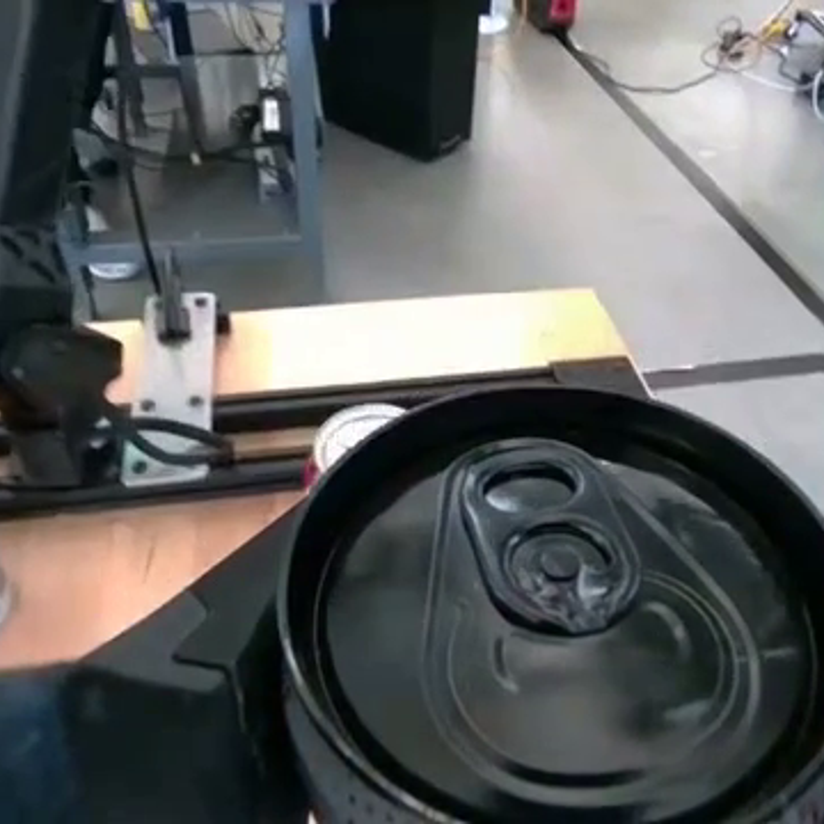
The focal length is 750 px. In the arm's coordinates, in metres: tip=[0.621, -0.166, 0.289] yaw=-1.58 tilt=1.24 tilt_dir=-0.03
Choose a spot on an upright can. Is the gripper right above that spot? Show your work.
Upright can: pixel (559, 571)
Spot straight below the gripper: (524, 537)
Error right in the picture ≈ 0.001 m
Error up in the picture ≈ -0.020 m
Picture right, in the arm's axes = (cos(yaw), sin(yaw)) = (cos(-1.58), sin(-1.58)) = (-0.009, -1.000)
Picture up, in the arm's axes = (-sin(yaw), cos(yaw)) = (1.000, -0.009)
Move = error right · picture right + error up · picture up = 0.001 · (-0.009, -1.000) + (-0.020) · (1.000, -0.009) = (-0.020, -0.001) m
New position = tip + move = (0.621, -0.166) + (-0.020, -0.001) = (0.601, -0.167) m
Length of the move = √((-0.020)² + (-0.001)²) = 0.02002 m
Lined up (within 0.02 m)? 0.02002 ≥ 0.02, so no
